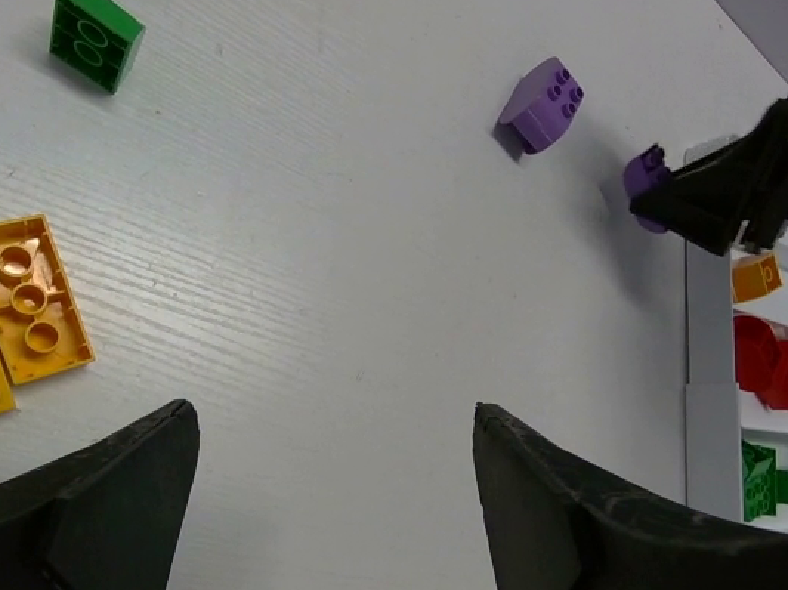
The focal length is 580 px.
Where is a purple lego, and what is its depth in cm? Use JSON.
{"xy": [544, 104], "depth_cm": 37.8}
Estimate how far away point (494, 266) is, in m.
0.395
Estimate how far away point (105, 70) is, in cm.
26.1
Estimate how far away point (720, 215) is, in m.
0.397
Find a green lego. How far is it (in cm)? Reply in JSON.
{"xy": [96, 37], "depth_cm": 24.3}
